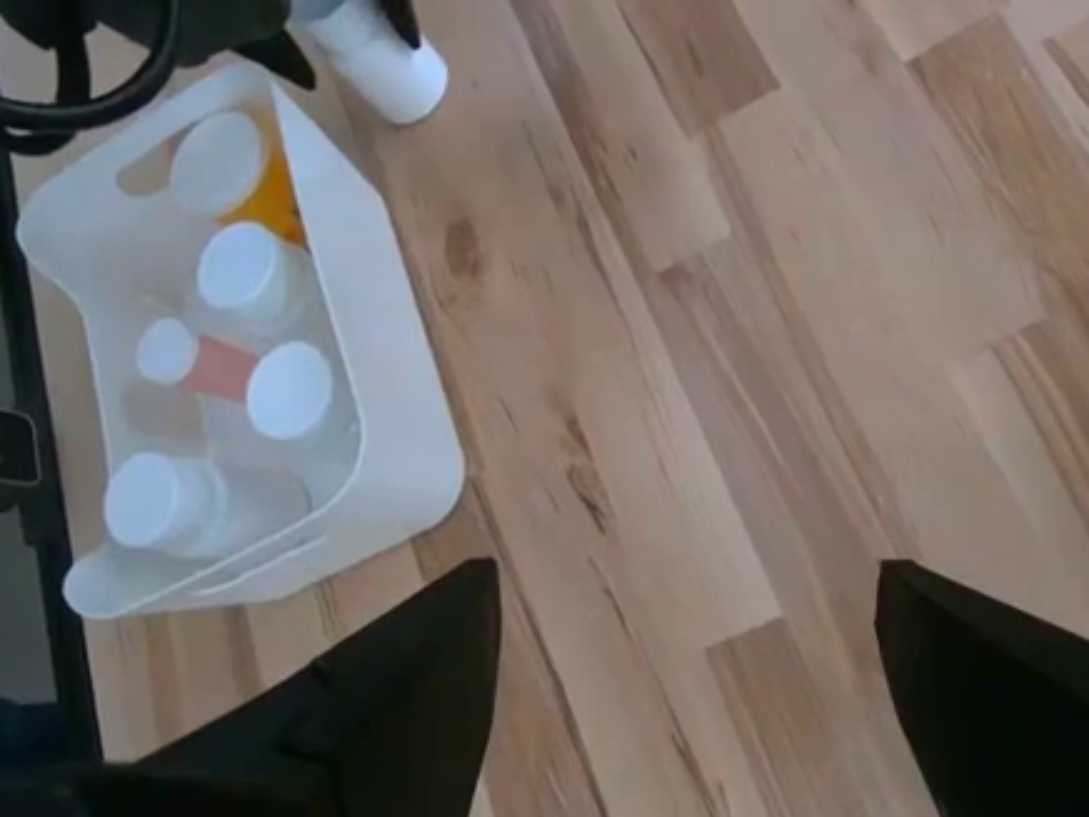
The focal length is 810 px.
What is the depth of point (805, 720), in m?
0.279
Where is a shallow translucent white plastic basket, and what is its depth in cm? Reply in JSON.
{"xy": [113, 246], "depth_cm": 36.0}
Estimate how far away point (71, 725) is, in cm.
38.4
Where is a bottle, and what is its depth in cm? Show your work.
Position in the image: (196, 508)
Edge pixels: (196, 557), (214, 464)
Span in pixels = √((214 − 196)² + (557 − 464)²) = 95 px
Real span ≈ 3.6 cm
Distance from the camera = focal length × real span / span in pixels = 810 × 3.6 / 95 = 30.7 cm
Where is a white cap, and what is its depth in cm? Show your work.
Position in the image: (290, 386)
Edge pixels: (289, 343), (289, 438)
Span in pixels = 438 − 343 = 95 px
Real span ≈ 3.5 cm
Distance from the camera = focal length × real span / span in pixels = 810 × 3.5 / 95 = 29.8 cm
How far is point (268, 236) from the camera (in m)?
0.301
